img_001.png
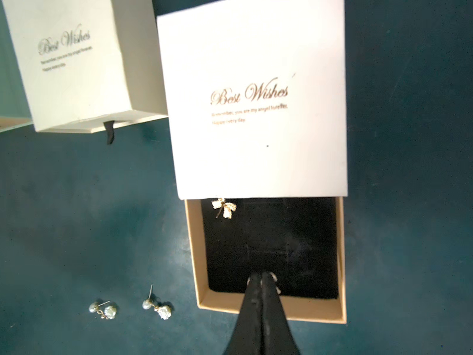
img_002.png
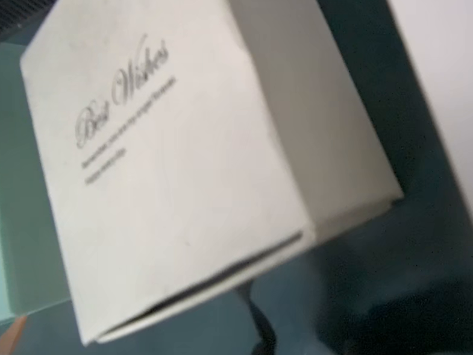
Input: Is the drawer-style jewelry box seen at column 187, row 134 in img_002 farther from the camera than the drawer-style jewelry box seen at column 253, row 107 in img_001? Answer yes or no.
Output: No
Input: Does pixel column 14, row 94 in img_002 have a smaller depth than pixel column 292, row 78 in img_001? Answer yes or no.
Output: No
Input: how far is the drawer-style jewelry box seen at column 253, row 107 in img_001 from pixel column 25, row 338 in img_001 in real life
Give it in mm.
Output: Approximately 368 mm
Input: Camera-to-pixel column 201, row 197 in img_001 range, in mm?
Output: Approximately 119 mm
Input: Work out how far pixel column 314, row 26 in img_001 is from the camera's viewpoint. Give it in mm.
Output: Approximately 91 mm
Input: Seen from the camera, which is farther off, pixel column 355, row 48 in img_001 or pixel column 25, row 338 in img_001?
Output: Pixel column 25, row 338 in img_001
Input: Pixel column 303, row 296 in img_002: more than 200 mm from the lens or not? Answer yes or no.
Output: No
